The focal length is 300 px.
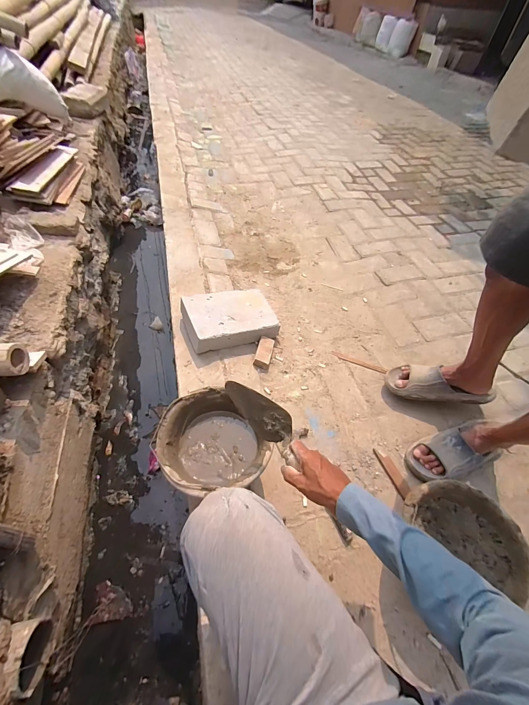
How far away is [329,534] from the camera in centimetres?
73.4

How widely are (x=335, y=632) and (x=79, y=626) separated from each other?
921 mm

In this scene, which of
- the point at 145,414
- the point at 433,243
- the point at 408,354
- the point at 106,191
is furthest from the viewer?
the point at 106,191

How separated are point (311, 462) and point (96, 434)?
104.2cm

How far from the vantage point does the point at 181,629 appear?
0.87 metres

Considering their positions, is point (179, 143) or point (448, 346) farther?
point (179, 143)

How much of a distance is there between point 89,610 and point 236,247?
150.0cm

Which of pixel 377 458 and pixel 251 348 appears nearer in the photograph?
pixel 377 458

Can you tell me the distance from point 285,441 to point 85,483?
0.86 m

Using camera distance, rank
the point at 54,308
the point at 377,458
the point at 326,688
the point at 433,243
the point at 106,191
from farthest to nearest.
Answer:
the point at 106,191
the point at 433,243
the point at 54,308
the point at 377,458
the point at 326,688

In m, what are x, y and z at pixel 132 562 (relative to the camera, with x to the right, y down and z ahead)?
(-0.431, 0.684, 0.970)

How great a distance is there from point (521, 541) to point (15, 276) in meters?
1.60

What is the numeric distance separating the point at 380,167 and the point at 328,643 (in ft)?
9.49

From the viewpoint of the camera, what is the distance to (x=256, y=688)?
35.9 cm

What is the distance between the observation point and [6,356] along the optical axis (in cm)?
65.7

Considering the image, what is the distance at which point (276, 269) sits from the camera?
4.697 ft

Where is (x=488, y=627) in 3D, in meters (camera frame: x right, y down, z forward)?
(0.228, 0.281, 0.303)

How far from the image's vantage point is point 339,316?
1.24m

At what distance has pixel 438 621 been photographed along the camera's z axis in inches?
13.73

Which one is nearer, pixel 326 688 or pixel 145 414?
pixel 326 688

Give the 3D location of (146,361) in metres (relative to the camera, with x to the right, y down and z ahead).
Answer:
(-0.843, 0.065, 2.120)

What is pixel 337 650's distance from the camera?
1.223 feet

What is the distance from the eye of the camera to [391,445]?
2.919 ft
